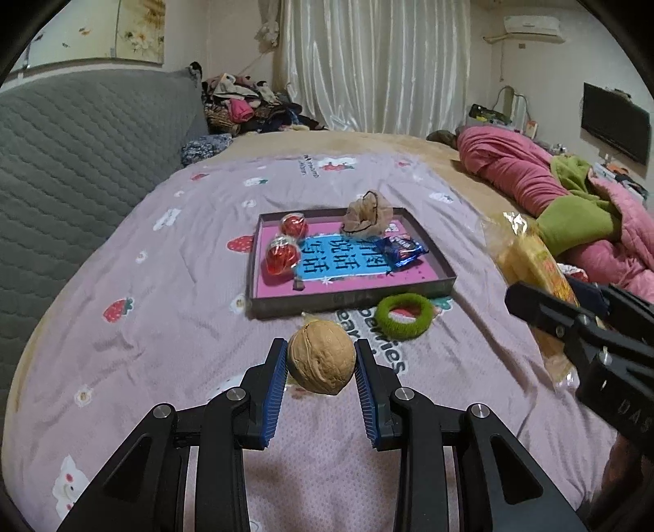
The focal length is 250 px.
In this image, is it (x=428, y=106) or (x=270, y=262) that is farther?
(x=428, y=106)

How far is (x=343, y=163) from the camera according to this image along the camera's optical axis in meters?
0.818

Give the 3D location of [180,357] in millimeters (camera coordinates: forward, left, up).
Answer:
(266, 176, -94)

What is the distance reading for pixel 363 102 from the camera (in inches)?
82.81

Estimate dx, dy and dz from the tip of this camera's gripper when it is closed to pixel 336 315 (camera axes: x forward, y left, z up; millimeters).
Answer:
(210, -19, -13)

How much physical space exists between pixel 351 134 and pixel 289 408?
1556 millimetres

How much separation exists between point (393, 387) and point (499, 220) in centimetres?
10.8

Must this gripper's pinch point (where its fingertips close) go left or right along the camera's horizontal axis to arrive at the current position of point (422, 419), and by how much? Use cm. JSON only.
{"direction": "right", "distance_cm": 3.1}

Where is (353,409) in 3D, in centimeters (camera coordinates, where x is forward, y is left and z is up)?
(23.2, -3.1, -13.0)

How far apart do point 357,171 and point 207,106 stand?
4.718ft

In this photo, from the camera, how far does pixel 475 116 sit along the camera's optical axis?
2.216m

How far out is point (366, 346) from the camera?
109mm

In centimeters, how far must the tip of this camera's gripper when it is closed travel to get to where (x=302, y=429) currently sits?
14.0

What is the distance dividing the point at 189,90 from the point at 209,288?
1502 millimetres

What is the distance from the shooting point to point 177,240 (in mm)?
458

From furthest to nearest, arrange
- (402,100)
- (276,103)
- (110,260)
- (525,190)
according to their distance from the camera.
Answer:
1. (402,100)
2. (276,103)
3. (525,190)
4. (110,260)

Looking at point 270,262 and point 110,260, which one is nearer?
point 270,262

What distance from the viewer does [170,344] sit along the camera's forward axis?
0.278m

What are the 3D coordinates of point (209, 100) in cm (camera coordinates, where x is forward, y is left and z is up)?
(137.2, 83.1, 132.1)

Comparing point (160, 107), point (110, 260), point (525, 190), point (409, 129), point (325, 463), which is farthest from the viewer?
point (409, 129)

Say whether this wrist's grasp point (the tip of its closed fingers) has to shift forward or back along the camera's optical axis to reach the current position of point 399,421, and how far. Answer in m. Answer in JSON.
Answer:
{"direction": "back", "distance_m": 0.061}

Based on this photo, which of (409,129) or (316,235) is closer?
(316,235)

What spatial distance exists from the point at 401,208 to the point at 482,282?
0.770 ft

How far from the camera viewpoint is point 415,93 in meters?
2.112

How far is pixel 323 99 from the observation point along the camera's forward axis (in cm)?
201.9

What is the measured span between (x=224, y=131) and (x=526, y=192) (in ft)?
5.687

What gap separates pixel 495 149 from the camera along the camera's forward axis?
2.320ft
